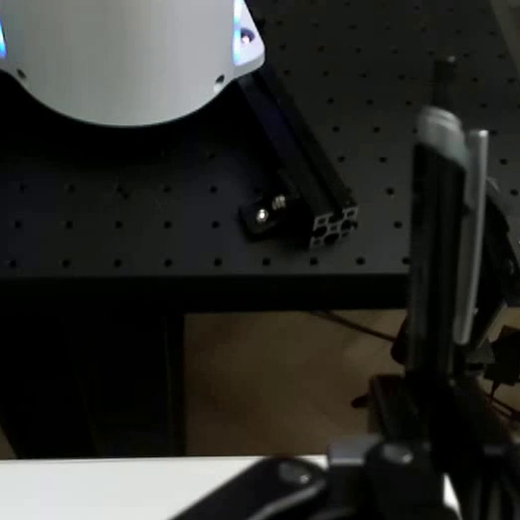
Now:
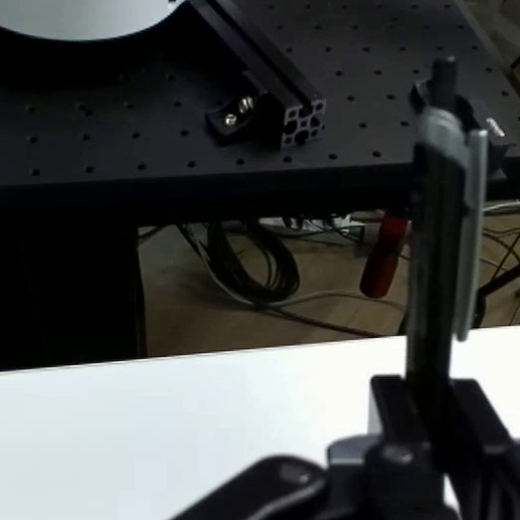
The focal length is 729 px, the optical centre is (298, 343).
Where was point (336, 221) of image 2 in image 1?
hidden
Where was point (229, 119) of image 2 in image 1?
[260, 215]
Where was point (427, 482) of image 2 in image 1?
on the gripper
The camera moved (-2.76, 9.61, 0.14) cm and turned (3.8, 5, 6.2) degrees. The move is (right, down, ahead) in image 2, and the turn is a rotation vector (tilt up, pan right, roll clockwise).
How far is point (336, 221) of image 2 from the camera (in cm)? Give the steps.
In image 1: hidden, so can't triangulate
Depth by eye ≈ 153.0 cm
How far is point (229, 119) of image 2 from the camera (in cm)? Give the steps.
In image 1: (260, 215)
Lens distortion: small
With the camera's turn undone = (260, 215) rotated by (-3.8, -5, -6.2) degrees = (185, 272)
Shift in y = 272 - 119 = 153 px
Pixels from centre = 272 - 343 = -71 px
Depth = (focal length * move down - pixels from centre * move ahead) / shift = (729 * 9.61 - (-71) * 0.14) / 153 = (7005.69 - (-9.94)) / 153 = 7015.63 / 153 = 45.9 cm
